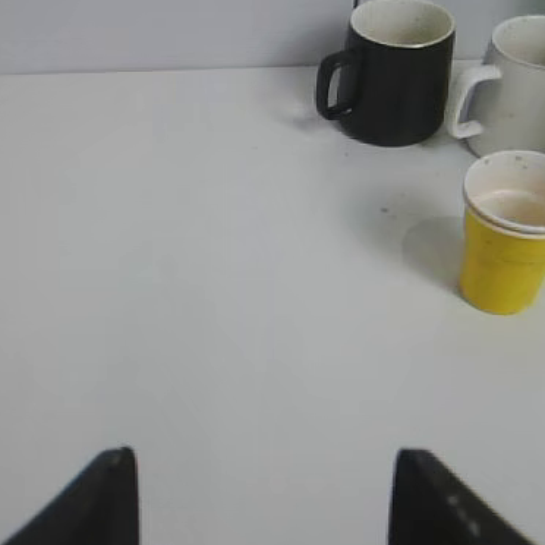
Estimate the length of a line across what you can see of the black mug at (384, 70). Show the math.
True size ≈ 10.3 cm
Opposite edges: (320, 62), (448, 78)
Size in the image = √((448 - 320)² + (78 - 62)²) = 129 px
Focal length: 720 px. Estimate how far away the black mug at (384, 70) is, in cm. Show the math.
Distance = focal length × true size / size in the image = 720 × 10.3 / 129 = 57.5 cm
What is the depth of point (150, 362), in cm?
43.7
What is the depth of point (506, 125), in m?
0.548
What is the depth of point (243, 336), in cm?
45.1
